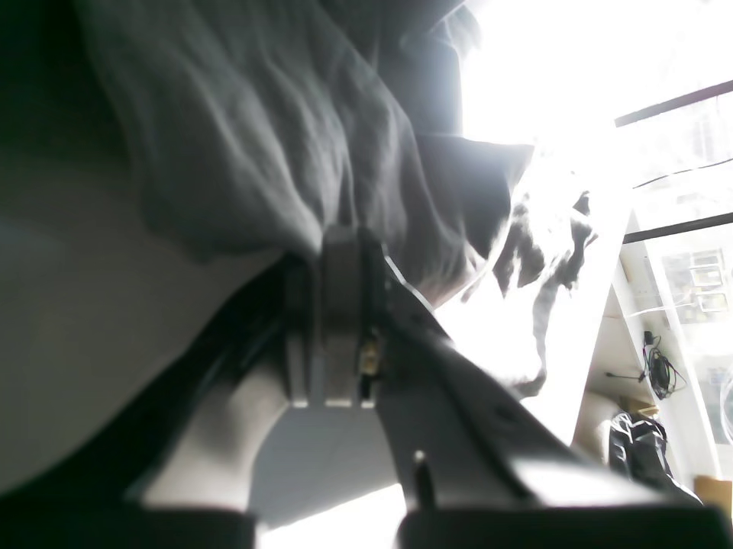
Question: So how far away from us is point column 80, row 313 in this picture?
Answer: 9.2cm

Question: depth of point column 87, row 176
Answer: 9.7cm

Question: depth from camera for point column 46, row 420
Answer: 8.3cm

